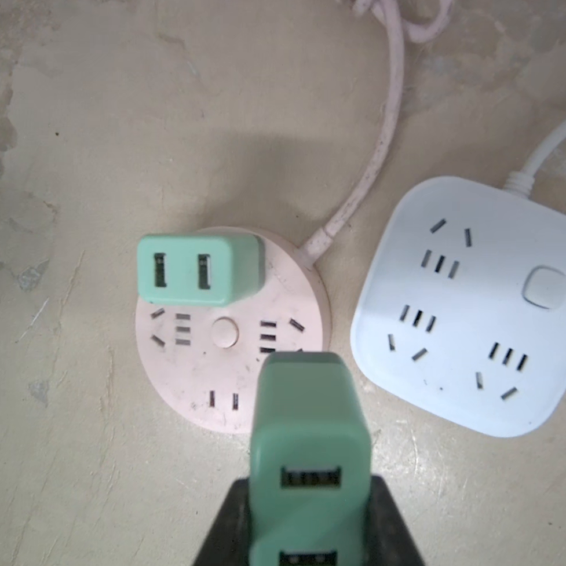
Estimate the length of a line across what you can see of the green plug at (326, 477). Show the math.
Actual size ≈ 2.5 cm
Opposite edges: (250, 475), (370, 479)
Size in the image = sqrt((370 - 250)^2 + (479 - 475)^2) = 120 px
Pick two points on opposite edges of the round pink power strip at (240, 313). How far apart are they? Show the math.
Actual size ≈ 10.2 cm
Opposite edges: (163, 399), (296, 253)
Size in the image = sqrt((296 - 163)^2 + (399 - 253)^2) = 197 px
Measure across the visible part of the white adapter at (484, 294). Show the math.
Actual size ≈ 9.7 cm
Opposite edges: (435, 413), (524, 198)
Size in the image = sqrt((524 - 435)^2 + (413 - 198)^2) = 233 px
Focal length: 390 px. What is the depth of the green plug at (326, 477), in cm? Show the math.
Depth = focal length * actual size / size in the image = 390 * 2.5 / 120 = 8.1 cm
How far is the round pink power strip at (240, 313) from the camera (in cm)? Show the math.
Depth = focal length * actual size / size in the image = 390 * 10.2 / 197 = 20.2 cm
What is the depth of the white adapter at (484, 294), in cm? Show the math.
Depth = focal length * actual size / size in the image = 390 * 9.7 / 233 = 16.2 cm
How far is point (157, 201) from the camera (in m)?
0.228
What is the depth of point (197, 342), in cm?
20.1
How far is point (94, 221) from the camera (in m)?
0.237
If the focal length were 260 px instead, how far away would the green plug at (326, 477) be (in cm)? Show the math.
Depth = focal length * actual size / size in the image = 260 * 2.5 / 120 = 5.4 cm
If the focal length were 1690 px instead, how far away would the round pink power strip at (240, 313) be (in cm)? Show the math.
Depth = focal length * actual size / size in the image = 1690 * 10.2 / 197 = 87.5 cm
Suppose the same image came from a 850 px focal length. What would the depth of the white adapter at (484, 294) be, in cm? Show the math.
Depth = focal length * actual size / size in the image = 850 * 9.7 / 233 = 35.4 cm
